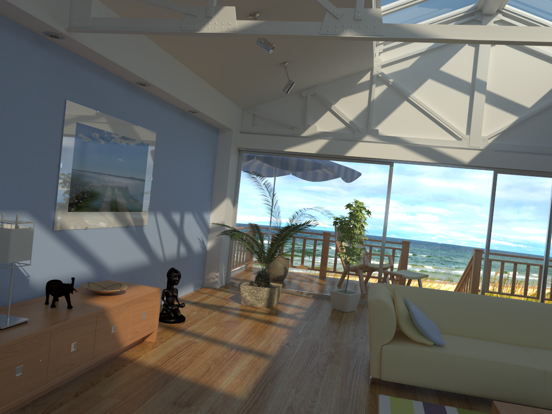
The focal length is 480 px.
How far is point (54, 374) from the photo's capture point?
9.00 feet

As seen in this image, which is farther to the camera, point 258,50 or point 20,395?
point 258,50

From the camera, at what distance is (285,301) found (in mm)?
6234

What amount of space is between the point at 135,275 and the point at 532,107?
5298 millimetres

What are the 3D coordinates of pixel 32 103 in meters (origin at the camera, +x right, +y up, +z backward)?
(-1.58, 0.67, -3.09)

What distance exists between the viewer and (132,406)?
2793 mm

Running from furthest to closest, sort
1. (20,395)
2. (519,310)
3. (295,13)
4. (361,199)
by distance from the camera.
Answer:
(361,199) > (295,13) > (519,310) > (20,395)

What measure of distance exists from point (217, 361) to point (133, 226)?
160 cm

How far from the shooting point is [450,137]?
6.38 metres

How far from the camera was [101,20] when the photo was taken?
3008mm

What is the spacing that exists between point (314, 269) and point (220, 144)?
7.20 feet

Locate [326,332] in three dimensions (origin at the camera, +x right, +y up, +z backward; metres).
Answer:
(0.52, -1.28, -4.89)

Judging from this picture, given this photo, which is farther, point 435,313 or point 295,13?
point 295,13

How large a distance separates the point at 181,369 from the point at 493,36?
2.92 meters

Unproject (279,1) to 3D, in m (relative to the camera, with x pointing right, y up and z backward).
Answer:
(0.03, 1.74, -4.04)

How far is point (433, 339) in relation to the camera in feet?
11.3

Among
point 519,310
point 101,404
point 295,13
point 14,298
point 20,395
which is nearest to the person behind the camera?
point 20,395

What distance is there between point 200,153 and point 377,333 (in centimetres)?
345

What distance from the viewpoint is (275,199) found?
688cm

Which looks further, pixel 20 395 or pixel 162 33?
pixel 162 33

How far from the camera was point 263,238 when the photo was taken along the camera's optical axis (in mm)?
6909

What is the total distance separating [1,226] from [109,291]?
1040mm

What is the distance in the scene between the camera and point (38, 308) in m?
3.01
